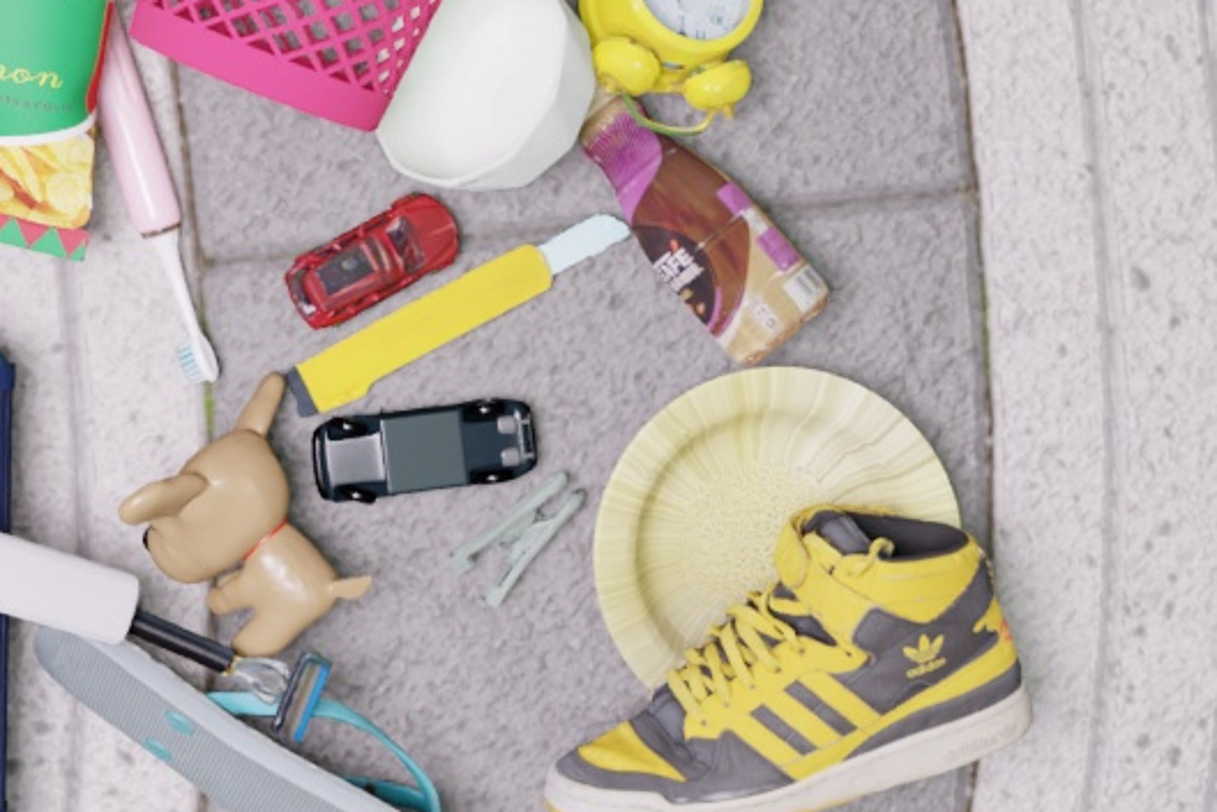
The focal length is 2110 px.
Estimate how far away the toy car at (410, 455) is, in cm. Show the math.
Edges: (312, 464), (538, 437)
Actual size: about 11.4 cm
Size in the image = sqrt((538 - 312)^2 + (464 - 437)^2) = 228 px
Distance from the camera = focal length * actual size / size in the image = 2110 * 11.4 / 228 = 105.5 cm
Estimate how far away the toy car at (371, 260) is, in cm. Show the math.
Edges: (292, 303), (454, 216)
Actual size: about 9.2 cm
Size in the image = sqrt((454 - 292)^2 + (303 - 216)^2) = 184 px
Distance from the camera = focal length * actual size / size in the image = 2110 * 9.2 / 184 = 105.5 cm
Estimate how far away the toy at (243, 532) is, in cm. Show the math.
Edges: (201, 447), (325, 615)
Actual size: about 10.1 cm
Size in the image = sqrt((325 - 201)^2 + (615 - 447)^2) = 209 px
Distance from the camera = focal length * actual size / size in the image = 2110 * 10.1 / 209 = 102.0 cm
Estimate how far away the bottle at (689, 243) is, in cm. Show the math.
Edges: (593, 99), (795, 333)
Actual size: about 15.3 cm
Size in the image = sqrt((795 - 593)^2 + (333 - 99)^2) = 309 px
Distance from the camera = focal length * actual size / size in the image = 2110 * 15.3 / 309 = 104.5 cm
